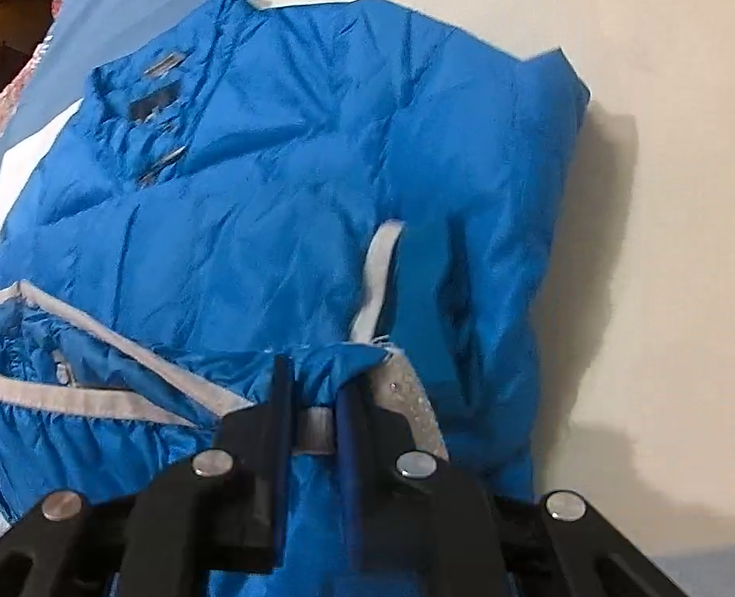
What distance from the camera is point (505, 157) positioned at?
159mm

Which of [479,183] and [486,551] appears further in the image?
[479,183]

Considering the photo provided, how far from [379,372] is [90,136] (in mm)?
343

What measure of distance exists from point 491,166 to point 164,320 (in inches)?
6.56

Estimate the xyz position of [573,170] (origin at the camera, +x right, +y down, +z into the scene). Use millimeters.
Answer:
(87, -51, 188)

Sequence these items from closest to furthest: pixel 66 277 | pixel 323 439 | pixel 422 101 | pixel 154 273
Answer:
pixel 323 439 < pixel 422 101 < pixel 154 273 < pixel 66 277

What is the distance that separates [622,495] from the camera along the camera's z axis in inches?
6.48

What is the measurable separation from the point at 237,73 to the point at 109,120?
136mm

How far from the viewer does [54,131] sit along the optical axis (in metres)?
0.414

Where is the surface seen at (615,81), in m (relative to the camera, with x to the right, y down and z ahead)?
(0.111, -0.091, 0.180)

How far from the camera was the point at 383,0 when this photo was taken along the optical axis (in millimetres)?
225

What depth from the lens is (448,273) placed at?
17.2 centimetres

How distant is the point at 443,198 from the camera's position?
179 millimetres

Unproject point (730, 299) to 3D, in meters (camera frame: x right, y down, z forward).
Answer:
(0.142, 0.003, 0.153)

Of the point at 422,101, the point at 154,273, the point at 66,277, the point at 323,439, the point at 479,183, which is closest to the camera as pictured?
the point at 323,439

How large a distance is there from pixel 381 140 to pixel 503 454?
0.456 feet

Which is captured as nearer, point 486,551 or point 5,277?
point 486,551

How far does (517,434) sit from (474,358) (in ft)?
0.109

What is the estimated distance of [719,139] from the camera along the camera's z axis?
6.20 inches

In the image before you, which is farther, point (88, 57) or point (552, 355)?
point (88, 57)

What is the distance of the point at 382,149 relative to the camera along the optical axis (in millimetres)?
208

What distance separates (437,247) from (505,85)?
0.212ft

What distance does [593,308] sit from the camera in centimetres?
18.0
